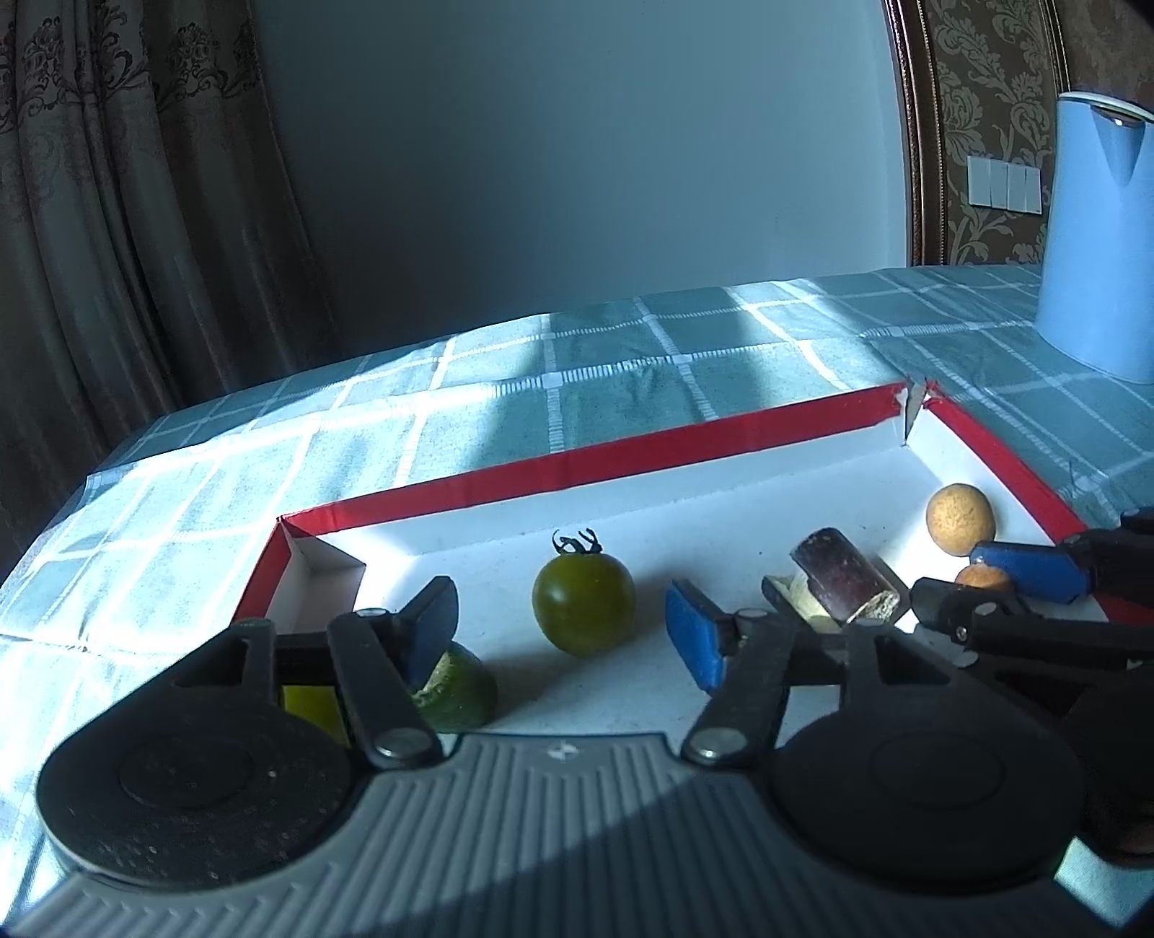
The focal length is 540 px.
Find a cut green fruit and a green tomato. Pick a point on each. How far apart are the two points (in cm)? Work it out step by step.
Cut green fruit: pixel (459, 695), depth ≈ 15.0 cm
Green tomato: pixel (583, 594), depth ≈ 15.4 cm
Difference across the image ≈ 4.9 cm
Depth difference = 15.4 - 15.0 = 0.4 cm
Total distance = √(difference across the image² + depth difference²) = √(4.9² + 0.4²) = 4.9 cm
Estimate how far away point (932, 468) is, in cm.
22.0
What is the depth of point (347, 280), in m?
1.101
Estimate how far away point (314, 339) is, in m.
1.139
